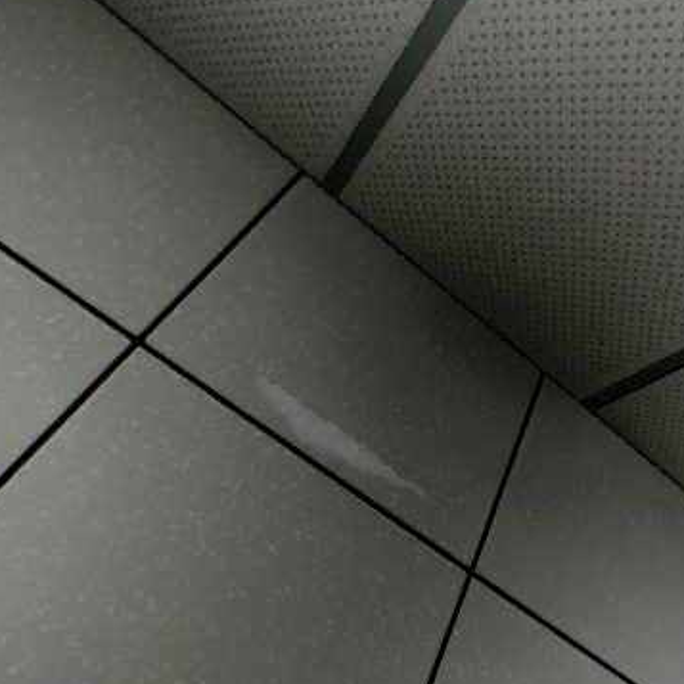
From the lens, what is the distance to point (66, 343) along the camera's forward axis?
1.30 meters

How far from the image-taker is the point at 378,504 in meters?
1.41

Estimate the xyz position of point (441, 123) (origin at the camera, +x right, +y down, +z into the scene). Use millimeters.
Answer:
(241, -498, 1455)

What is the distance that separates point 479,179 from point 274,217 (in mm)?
535

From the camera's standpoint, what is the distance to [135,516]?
1.20m

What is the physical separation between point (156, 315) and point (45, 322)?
205mm

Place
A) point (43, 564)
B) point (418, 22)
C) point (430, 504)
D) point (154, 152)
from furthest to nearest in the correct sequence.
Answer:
point (154, 152), point (430, 504), point (418, 22), point (43, 564)

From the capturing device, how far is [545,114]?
1317mm

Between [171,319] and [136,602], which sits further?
[171,319]

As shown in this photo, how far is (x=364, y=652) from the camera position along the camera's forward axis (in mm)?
1239

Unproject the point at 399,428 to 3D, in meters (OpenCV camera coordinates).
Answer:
(0.15, 0.22, 1.53)

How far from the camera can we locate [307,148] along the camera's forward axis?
170 cm

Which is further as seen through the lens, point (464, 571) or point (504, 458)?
point (504, 458)

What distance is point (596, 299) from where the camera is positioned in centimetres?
155

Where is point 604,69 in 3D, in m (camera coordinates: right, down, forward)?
(0.52, -0.53, 1.20)

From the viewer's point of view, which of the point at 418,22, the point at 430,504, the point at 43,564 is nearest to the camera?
the point at 43,564

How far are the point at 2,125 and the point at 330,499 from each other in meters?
1.05

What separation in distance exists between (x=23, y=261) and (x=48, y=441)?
0.38 m

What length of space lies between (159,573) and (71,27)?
4.29 feet

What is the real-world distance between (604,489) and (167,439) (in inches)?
49.2

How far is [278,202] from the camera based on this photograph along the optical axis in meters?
1.70

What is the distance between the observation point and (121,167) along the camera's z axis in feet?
5.06

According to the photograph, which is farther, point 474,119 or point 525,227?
point 525,227
